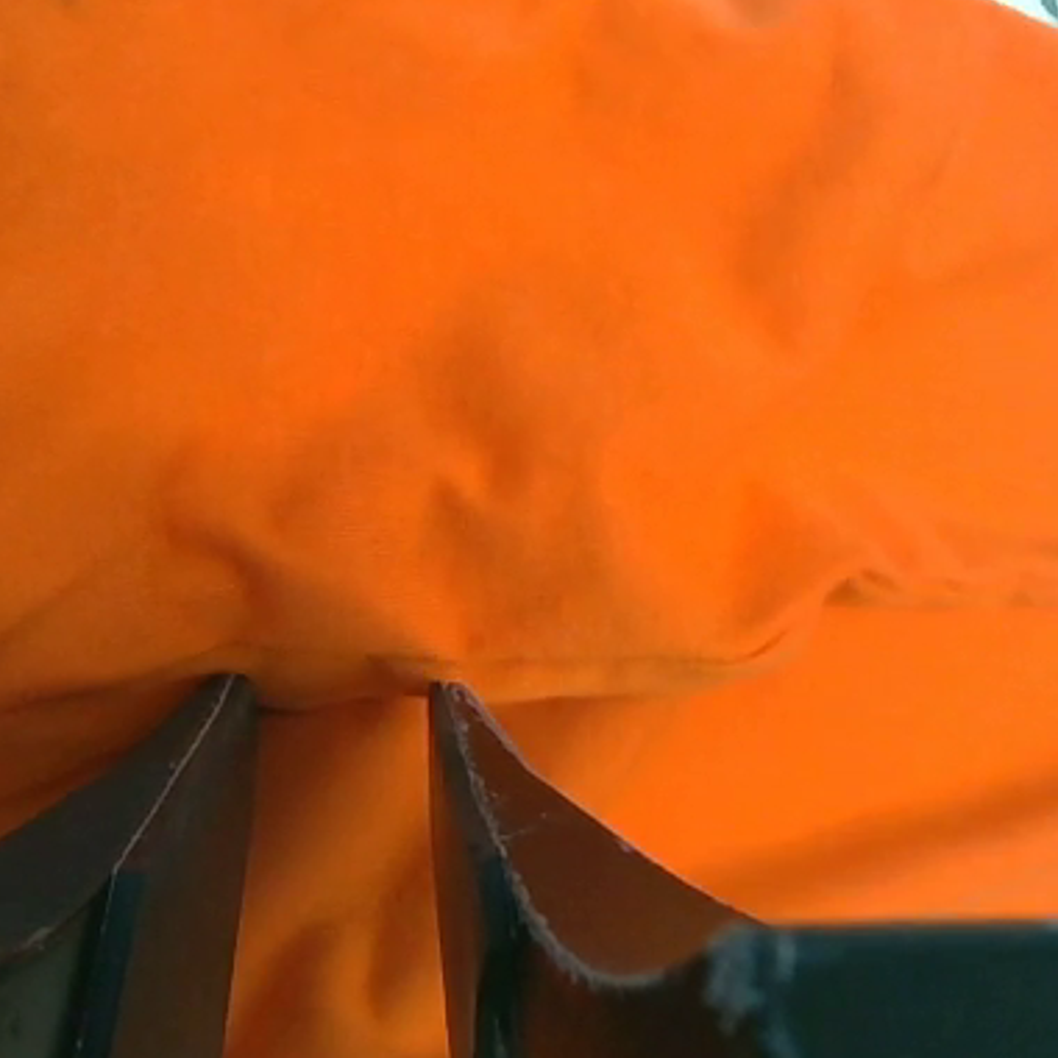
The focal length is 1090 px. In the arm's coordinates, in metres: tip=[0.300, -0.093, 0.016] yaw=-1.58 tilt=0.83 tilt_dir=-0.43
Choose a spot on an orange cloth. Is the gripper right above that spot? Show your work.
Orange cloth: pixel (207, 260)
Where the gripper would land: (336, 706)
Error right in the picture ≈ -0.018 m
Error up in the picture ≈ 0.058 m
Picture right, in the arm's axes = (cos(yaw), sin(yaw)) = (cos(-1.58), sin(-1.58)) = (-0.009, -1.000)
Picture up, in the arm's axes = (-sin(yaw), cos(yaw)) = (1.000, -0.009)
Move = error right * picture right + error up * picture up = -0.018 * (-0.009, -1.000) + 0.058 * (1.000, -0.009) = (0.058, 0.017) m
Goal = tip + move = (0.300, -0.093) + (0.058, 0.017) = (0.358, -0.076) m
Distance to move = sqrt(0.058^2 + 0.017^2) = 0.060 m
Lined up (within 0.02 m)? 0.060 >= 0.02, so no
